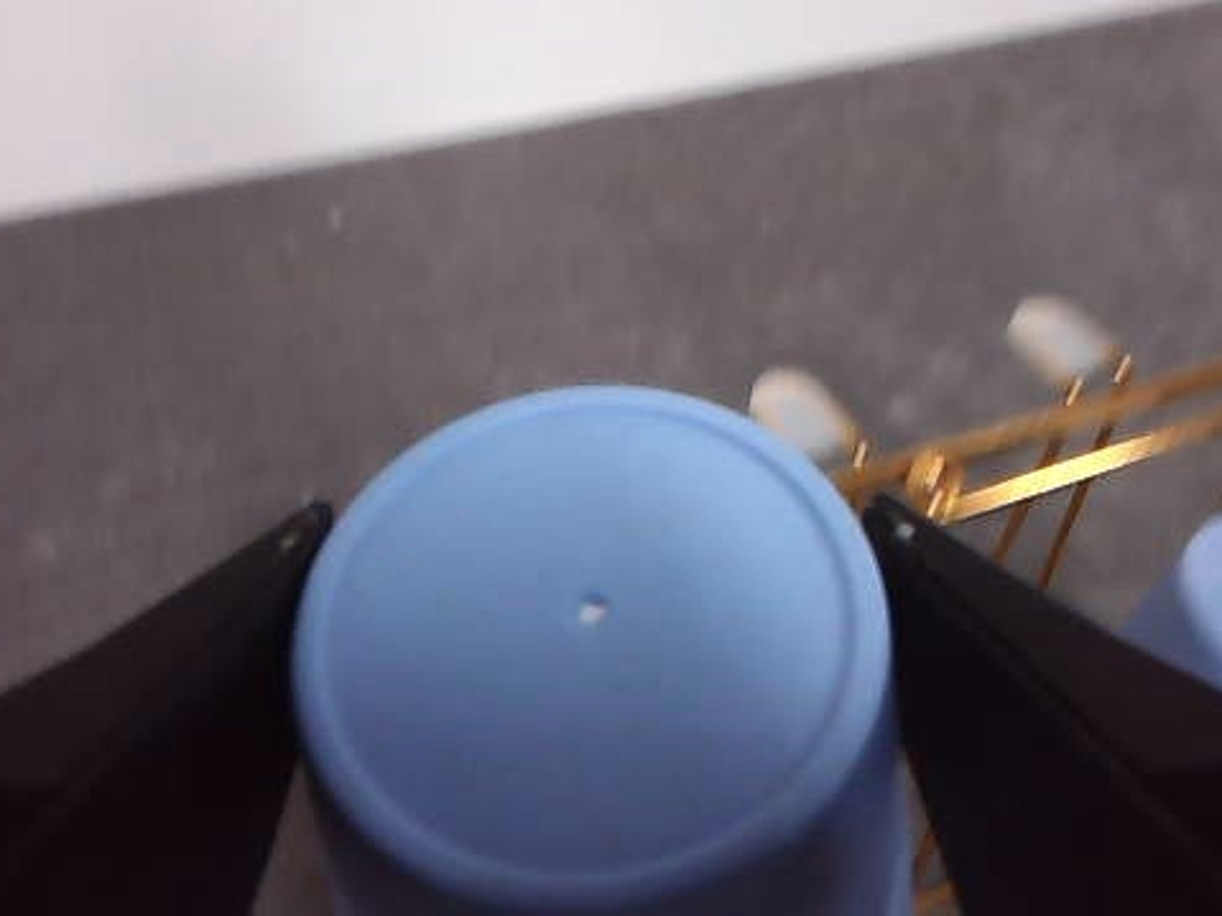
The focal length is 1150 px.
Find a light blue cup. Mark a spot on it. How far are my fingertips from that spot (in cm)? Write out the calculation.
Where the fingertips would meet: pixel (596, 539), depth ≈ 13.3 cm
Light blue cup: pixel (593, 659), depth ≈ 9.9 cm
Forward = object depth − fingertip depth = 9.9 − 13.3 = -3.4 cm
Right of the fingertips ≈ 0.0 cm
Down from the fingertips ≈ 0.3 cm
Straight-line distance = √(forward² + right² + down²) = √((-3.4)² + 0.0² + 0.3²) = 3.4 cm
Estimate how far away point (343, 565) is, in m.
0.11
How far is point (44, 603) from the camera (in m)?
0.41
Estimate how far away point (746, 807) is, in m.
0.09
